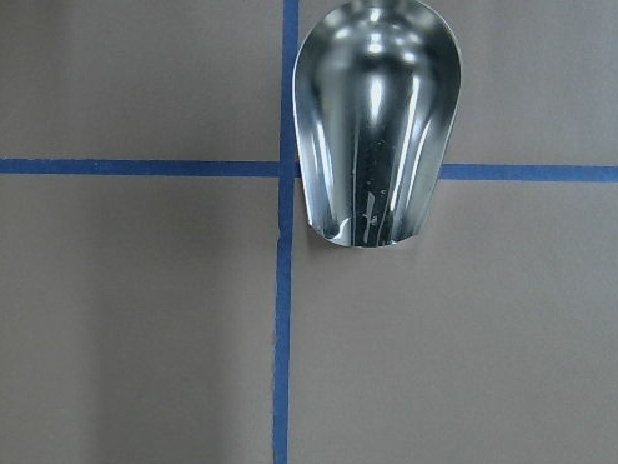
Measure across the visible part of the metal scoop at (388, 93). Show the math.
Physical size: about 9.5 cm
Edge pixels: (292, 93), (458, 93)
Apparent size = 458 - 292 = 166 px
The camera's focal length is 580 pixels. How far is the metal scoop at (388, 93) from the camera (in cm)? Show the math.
Depth = focal length * physical size / apparent size = 580 * 9.5 / 166 = 33.2 cm
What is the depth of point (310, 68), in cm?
33.3
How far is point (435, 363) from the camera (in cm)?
36.8
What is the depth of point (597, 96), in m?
0.362
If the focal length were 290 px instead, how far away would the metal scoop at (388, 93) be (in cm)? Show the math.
Depth = focal length * physical size / apparent size = 290 * 9.5 / 166 = 16.6 cm
